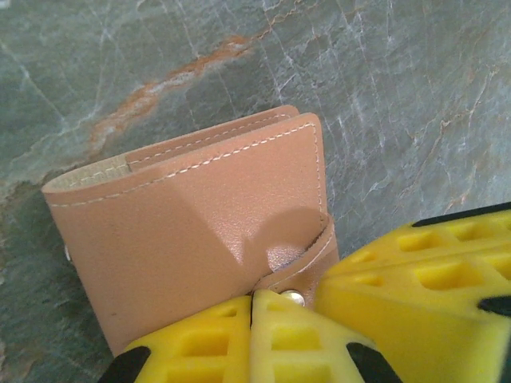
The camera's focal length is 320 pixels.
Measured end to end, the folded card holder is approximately 7.2 cm.
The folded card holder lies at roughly 7.1 cm from the camera.
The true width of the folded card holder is 4.5 cm.
